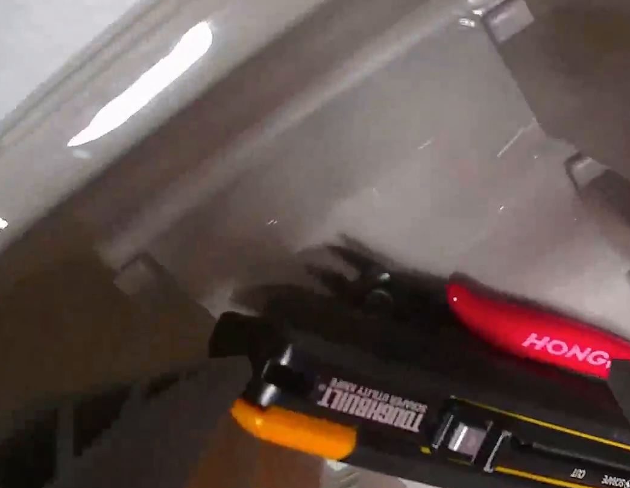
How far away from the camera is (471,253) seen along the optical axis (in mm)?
159

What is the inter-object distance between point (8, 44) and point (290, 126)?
0.218 ft

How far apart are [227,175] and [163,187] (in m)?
0.016

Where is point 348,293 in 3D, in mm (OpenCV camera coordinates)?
(9, 14, 165)

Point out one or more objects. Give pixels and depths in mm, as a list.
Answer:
- black utility knife [460, 435]: 141 mm

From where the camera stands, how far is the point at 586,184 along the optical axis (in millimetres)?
145

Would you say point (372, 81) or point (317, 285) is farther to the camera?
point (317, 285)

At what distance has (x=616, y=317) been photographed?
0.169m

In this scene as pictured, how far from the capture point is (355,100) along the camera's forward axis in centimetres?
13.8

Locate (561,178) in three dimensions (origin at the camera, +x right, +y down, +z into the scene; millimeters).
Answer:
(65, -17, 146)

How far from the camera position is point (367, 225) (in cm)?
15.5

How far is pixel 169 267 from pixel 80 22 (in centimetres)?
6.5

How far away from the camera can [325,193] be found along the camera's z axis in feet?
0.493

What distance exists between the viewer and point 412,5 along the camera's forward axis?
12.3cm

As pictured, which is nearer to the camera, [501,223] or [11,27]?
[11,27]

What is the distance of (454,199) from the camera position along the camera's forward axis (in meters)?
0.150

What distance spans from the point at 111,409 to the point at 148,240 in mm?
71
